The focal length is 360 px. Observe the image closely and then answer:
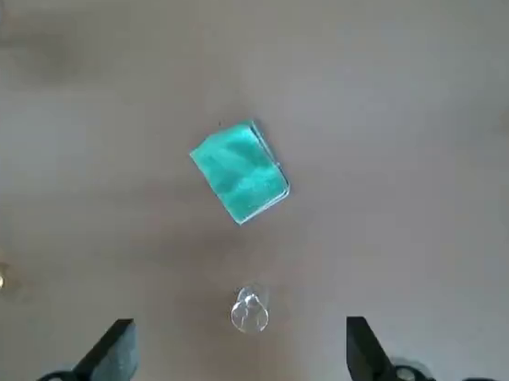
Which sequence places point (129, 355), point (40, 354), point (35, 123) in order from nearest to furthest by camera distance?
point (129, 355) < point (35, 123) < point (40, 354)

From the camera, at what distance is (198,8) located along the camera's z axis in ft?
1.87

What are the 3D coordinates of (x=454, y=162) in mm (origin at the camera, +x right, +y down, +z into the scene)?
(326, -46, 572)

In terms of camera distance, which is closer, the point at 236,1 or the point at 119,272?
the point at 236,1

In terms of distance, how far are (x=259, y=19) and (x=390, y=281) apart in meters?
0.49

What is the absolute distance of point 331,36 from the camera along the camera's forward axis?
1.833 ft

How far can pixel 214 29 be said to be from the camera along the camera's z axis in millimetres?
572

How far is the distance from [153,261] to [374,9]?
1.823ft

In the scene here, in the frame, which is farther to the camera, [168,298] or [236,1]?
[168,298]

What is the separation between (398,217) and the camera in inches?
23.33

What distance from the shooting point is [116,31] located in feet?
1.92

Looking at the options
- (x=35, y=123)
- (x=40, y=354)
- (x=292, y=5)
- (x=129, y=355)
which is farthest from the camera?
(x=40, y=354)

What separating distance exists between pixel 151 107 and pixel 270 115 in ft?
0.65

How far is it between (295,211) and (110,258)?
343 mm

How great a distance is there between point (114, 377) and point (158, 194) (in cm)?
51.8

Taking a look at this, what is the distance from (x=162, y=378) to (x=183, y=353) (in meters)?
0.07

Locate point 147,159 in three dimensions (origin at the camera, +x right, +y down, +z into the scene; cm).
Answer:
(-18.1, -5.2, 61.3)

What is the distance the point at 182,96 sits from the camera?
0.59 metres

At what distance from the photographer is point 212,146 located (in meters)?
0.58

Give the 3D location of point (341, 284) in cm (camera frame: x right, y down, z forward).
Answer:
(15.3, 16.5, 61.8)

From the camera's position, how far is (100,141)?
61.5 cm

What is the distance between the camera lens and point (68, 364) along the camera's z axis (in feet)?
2.25
